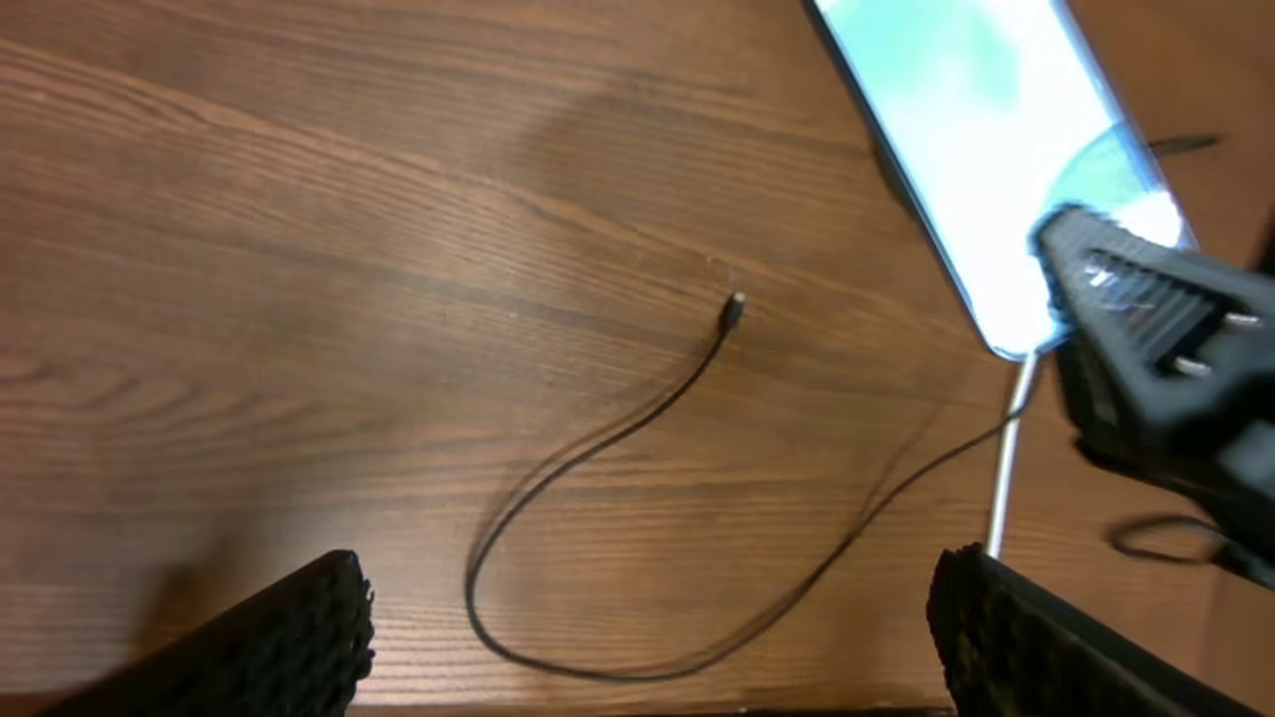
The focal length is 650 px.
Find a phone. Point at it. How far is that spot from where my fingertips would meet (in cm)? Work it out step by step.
Where the fingertips would meet: pixel (633, 589), depth ≈ 9.5 cm
Phone: pixel (1007, 138), depth ≈ 21.7 cm
Ahead = object depth - fingertip depth = 21.7 - 9.5 = 12.2 cm
Right of the fingertips ≈ 12.5 cm
Down from the fingertips ≈ -10.9 cm
Straight-line distance = √(ahead² + right² + down²) = √(12.2² + 12.5² + (-10.9)²) = 20.6 cm
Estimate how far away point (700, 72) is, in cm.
47.4
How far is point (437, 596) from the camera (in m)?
0.437
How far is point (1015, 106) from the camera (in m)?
0.216
